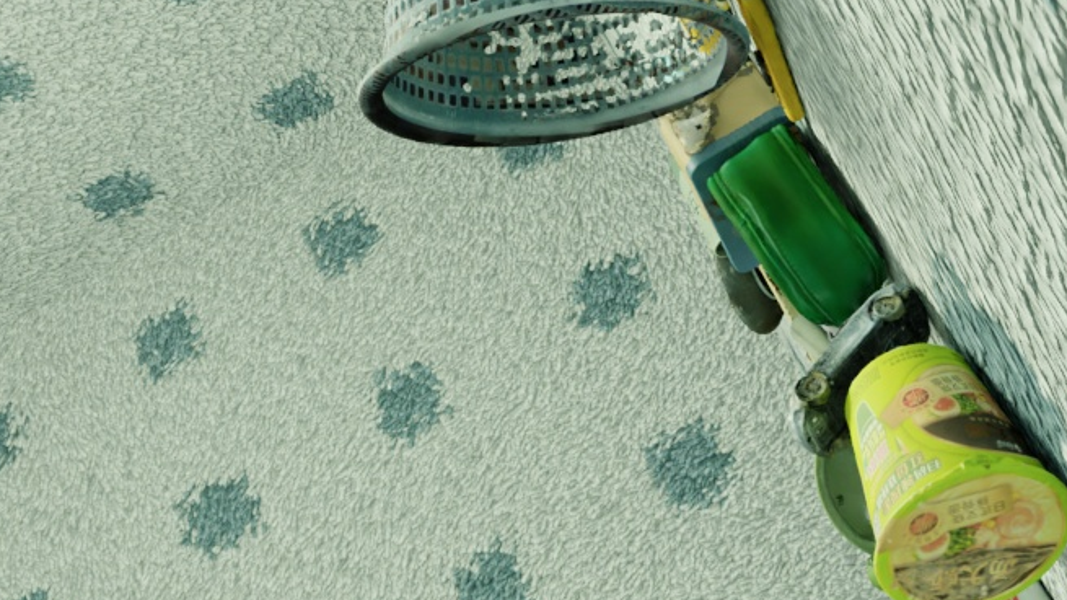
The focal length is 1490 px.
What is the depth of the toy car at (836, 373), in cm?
90.8
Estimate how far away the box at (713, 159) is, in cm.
110.1
